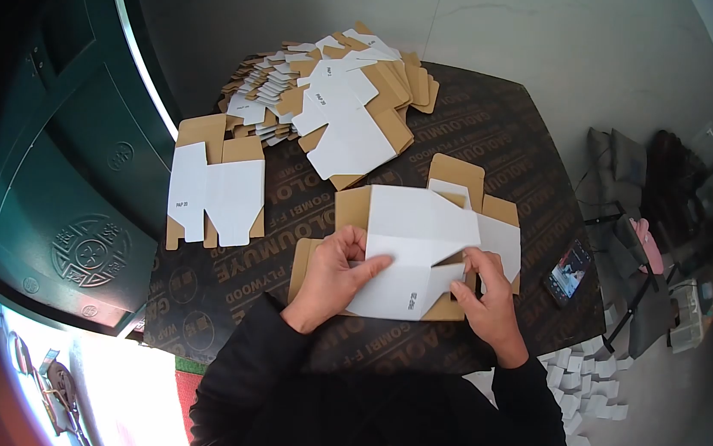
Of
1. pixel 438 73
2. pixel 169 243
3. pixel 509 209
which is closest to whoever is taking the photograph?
pixel 169 243

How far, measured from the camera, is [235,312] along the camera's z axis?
35.7cm

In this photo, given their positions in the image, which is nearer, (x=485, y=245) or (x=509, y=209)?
(x=485, y=245)

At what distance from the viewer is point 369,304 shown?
13.23 inches

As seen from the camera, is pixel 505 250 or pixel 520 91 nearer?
pixel 505 250

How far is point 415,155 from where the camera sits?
1.633 feet

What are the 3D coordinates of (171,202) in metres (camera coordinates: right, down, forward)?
(-0.342, -0.036, 0.395)

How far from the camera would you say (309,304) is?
27.4 centimetres

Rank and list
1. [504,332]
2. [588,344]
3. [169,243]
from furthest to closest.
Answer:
1. [588,344]
2. [169,243]
3. [504,332]

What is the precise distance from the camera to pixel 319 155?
431 millimetres

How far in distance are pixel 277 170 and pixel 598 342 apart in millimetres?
1727

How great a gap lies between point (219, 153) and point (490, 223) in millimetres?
494

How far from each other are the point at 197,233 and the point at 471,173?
51.8 cm

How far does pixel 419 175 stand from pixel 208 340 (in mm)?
463

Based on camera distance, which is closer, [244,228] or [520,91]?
[244,228]

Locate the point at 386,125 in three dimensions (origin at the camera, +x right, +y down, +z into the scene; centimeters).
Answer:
(5.4, -18.4, 47.6)

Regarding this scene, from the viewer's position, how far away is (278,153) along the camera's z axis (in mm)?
483

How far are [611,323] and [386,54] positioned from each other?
1.935 metres

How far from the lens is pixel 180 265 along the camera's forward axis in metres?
0.375

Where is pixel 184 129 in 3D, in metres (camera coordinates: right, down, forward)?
(-0.345, -0.179, 0.416)

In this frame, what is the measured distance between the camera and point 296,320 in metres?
0.274

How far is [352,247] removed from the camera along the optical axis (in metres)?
0.313

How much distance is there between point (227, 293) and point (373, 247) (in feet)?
0.795
